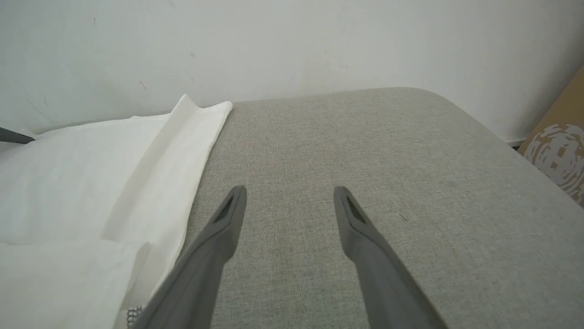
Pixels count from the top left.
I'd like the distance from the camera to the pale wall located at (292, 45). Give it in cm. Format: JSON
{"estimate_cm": 45.3}
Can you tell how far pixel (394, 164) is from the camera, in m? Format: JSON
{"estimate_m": 0.234}
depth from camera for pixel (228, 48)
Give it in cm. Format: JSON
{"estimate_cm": 44.7}
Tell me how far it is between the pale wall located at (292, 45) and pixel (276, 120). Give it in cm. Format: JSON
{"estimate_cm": 23.1}
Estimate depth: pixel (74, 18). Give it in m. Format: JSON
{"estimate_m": 0.381}
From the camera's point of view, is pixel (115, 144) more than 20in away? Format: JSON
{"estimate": false}
